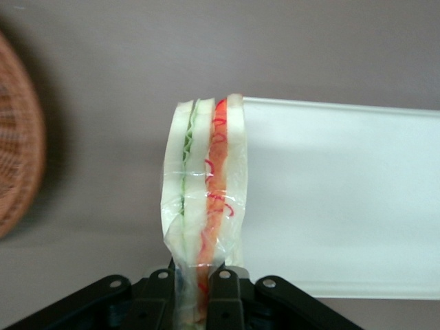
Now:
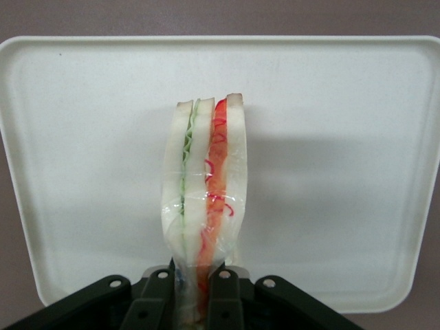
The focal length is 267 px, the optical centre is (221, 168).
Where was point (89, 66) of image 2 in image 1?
[270, 114]
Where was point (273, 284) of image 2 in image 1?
on the gripper
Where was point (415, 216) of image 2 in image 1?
out of view
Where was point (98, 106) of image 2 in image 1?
[270, 141]
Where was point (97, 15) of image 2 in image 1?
[282, 81]
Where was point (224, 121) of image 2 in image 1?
moved
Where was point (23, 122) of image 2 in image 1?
hidden
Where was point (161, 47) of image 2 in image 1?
[321, 105]
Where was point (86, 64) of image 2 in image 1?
[269, 112]
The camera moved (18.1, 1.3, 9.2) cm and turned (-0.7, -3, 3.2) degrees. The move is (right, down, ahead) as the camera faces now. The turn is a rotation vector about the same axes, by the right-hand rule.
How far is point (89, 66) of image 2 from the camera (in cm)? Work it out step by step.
Same point in image 1: (270, 114)
Lens distortion: small
Corrected for the turn = (270, 114) rotated by (0.7, 3, -3.2) degrees = (282, 107)
Shift in x = 282 - 89 = 193 px
Pixels from centre = 282 - 221 = 61 px
Depth = (focal length * move right - pixels from centre * move ahead) / shift = (267 * 18.1 - 61 * 9.2) / 193 = (4832.7 - 561.2) / 193 = 4271.5 / 193 = 22.1 cm
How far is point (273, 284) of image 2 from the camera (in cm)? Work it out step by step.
Same point in image 1: it moves with the camera, so can't triangulate
Estimated depth ~ 10.7 cm
